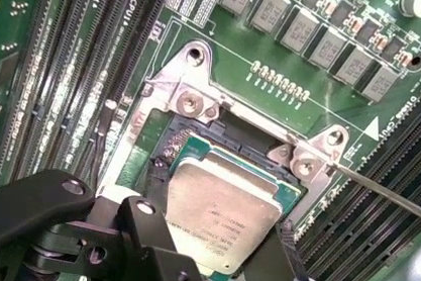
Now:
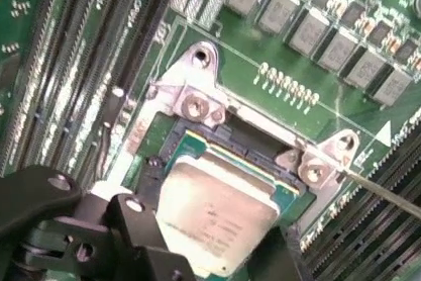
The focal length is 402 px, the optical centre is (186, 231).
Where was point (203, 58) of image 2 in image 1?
[197, 55]
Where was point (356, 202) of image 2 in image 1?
[346, 195]
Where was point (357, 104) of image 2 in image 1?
[346, 100]
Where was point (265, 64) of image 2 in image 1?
[257, 62]
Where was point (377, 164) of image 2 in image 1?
[365, 157]
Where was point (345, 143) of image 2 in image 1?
[335, 137]
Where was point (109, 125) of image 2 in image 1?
[105, 122]
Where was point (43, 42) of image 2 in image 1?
[41, 41]
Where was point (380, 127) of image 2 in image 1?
[368, 122]
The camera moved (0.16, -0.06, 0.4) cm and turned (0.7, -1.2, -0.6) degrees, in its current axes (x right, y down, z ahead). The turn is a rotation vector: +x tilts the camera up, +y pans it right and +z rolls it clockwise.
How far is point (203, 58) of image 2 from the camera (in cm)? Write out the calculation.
Match in image 1: (197, 55)
Lens distortion: small
Without the rotation = (197, 55) rotated by (-0.7, 1.2, 0.6) degrees = (207, 61)
Parallax in x = 207 - 203 = 4 px, too small to triangulate
Depth ≈ 12.3 cm
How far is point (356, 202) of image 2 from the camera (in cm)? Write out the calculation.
Match in image 1: (346, 195)
Lens distortion: small
Without the rotation = (346, 195) rotated by (-0.7, 1.2, 0.6) degrees = (356, 201)
Parallax in y = 201 - 202 = -1 px, too small to triangulate
Depth ≈ 14.6 cm
